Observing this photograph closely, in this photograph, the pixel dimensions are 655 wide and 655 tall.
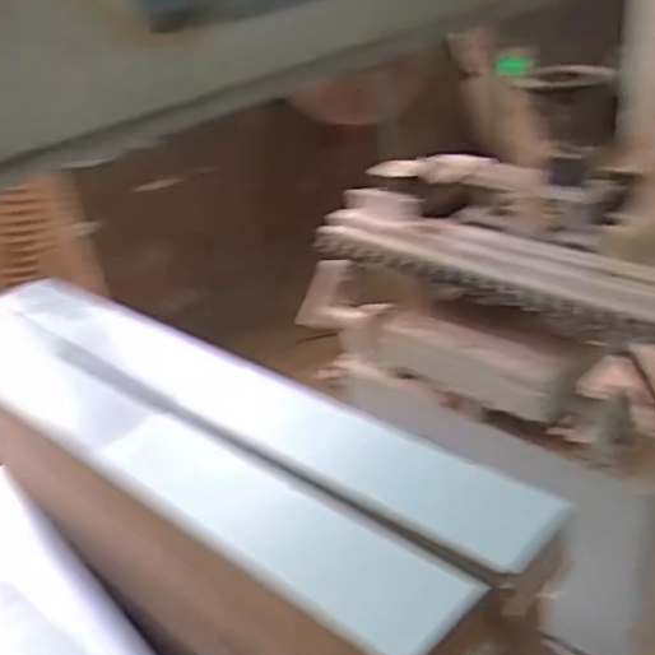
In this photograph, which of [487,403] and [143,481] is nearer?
[143,481]

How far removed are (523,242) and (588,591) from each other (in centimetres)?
58.0

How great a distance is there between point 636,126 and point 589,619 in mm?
1608

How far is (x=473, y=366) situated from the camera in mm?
1103

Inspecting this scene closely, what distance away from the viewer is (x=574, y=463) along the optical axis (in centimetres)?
104.2

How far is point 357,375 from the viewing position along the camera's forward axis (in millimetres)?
1331

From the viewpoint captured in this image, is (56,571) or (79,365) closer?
(56,571)

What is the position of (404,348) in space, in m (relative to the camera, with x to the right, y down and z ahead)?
(0.129, 0.037, 1.236)

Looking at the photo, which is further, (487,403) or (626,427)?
(487,403)

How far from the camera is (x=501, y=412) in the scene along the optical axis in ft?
3.562

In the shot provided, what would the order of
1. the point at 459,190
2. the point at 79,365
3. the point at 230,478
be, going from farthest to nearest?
the point at 459,190
the point at 79,365
the point at 230,478

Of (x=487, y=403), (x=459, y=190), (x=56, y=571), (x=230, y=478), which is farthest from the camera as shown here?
(x=459, y=190)

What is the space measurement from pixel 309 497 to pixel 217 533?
0.074m

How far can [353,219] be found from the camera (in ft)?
4.212

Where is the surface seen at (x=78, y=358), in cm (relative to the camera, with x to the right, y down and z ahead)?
(-27.0, 3.7, 84.2)

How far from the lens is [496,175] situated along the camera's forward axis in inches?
49.08

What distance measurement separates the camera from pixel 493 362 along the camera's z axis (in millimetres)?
1067

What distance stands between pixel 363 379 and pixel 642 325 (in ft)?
1.680

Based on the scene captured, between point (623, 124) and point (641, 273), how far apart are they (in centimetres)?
153.0

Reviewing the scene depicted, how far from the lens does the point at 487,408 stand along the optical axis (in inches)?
43.44

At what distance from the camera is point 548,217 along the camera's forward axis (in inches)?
44.20

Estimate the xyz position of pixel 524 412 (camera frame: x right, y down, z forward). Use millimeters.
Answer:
(281, 121, 1044)

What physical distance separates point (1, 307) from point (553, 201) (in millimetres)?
765
